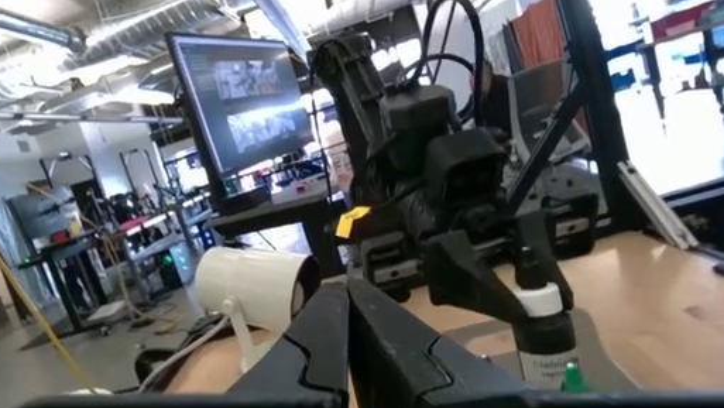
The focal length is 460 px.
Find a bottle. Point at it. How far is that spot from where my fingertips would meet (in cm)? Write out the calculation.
Where the fingertips would meet: at (341, 292), depth ≈ 11.0 cm
Bottle: at (544, 332), depth ≈ 26.9 cm
Forward = object depth - fingertip depth = 26.9 - 11.0 = 15.9 cm
Right of the fingertips ≈ 13.5 cm
Down from the fingertips ≈ 5.2 cm
Total distance = √(forward² + right² + down²) = √(15.9² + 13.5² + 5.2²) = 21.5 cm
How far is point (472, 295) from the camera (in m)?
0.310
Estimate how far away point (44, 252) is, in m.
4.153
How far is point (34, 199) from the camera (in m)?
4.276
